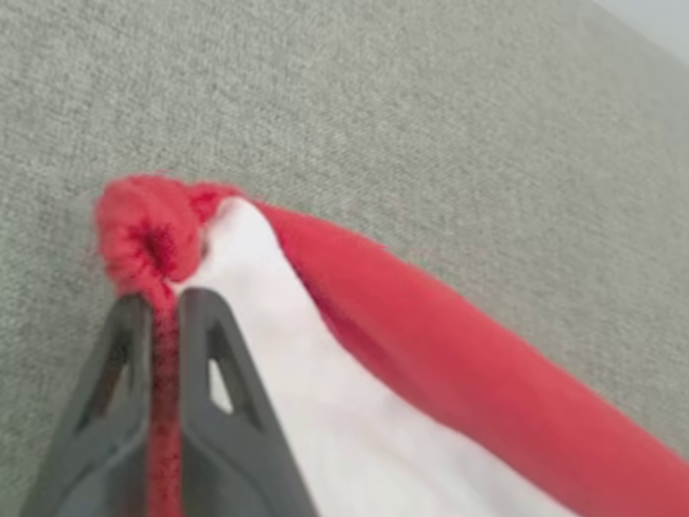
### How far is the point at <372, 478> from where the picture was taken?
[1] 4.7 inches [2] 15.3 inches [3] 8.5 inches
[1] 4.7 inches

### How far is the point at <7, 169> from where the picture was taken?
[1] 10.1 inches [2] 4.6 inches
[2] 4.6 inches

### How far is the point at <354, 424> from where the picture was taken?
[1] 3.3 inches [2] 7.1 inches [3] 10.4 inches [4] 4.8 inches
[4] 4.8 inches

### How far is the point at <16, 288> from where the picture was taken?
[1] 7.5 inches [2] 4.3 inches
[2] 4.3 inches

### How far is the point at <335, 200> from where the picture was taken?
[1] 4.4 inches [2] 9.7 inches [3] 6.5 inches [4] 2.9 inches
[3] 6.5 inches

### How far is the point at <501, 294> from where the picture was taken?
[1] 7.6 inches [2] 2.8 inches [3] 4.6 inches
[1] 7.6 inches

